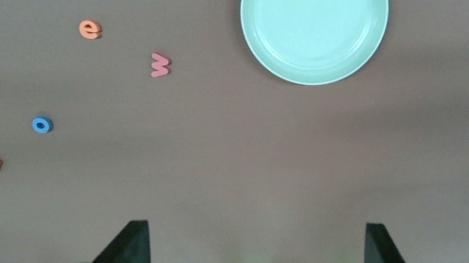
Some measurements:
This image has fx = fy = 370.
the green plate at column 314, row 9 left or right of hand: right
the green plate at column 314, row 9 offset from the gripper tips along pointing direction (mm): 360
Image up/down needed from the gripper axis for the green plate at column 314, row 9: up
